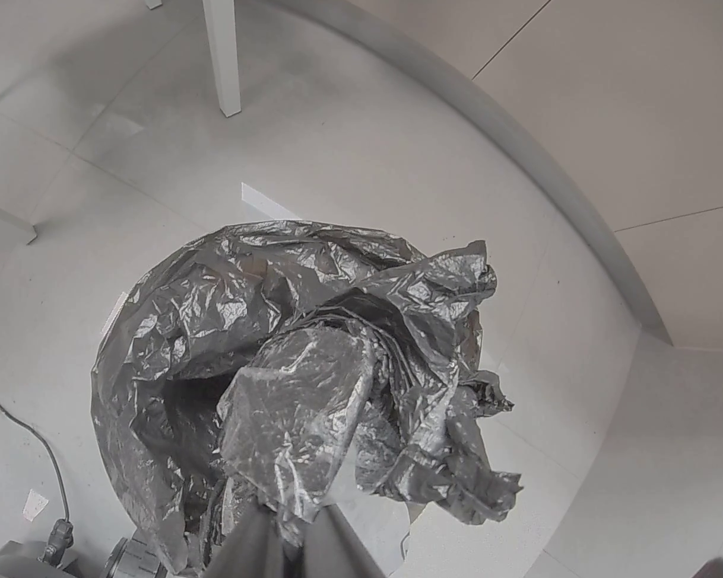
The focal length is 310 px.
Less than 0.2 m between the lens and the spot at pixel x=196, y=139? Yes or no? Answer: no
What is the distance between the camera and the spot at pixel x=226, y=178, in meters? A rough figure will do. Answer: 0.40 m
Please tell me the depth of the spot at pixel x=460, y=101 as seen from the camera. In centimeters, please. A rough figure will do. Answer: 54 cm
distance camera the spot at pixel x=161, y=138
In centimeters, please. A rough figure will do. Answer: 38 cm
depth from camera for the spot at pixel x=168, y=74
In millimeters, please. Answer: 388 mm
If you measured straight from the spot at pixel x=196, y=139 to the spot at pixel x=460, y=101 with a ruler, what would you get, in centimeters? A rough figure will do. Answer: 47 cm
